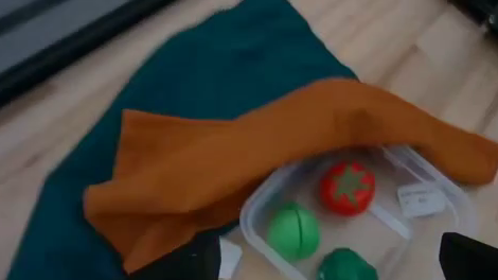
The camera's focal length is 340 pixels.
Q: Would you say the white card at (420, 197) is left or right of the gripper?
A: right
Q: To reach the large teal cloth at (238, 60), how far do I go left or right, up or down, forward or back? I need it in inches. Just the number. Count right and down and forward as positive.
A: (-3.3, -2.5, 13.3)
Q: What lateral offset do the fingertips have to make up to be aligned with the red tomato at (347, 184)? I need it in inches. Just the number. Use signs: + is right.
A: 1.3
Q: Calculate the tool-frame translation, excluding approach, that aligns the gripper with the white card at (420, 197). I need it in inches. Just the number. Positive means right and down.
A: (4.8, 3.2)
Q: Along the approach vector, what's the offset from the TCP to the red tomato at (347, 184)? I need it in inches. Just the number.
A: 8.5
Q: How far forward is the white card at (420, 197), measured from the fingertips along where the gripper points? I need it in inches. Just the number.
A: 10.4
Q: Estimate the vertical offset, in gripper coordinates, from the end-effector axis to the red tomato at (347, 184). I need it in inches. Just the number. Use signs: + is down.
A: 1.9
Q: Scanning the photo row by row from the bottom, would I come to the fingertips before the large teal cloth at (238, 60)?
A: yes
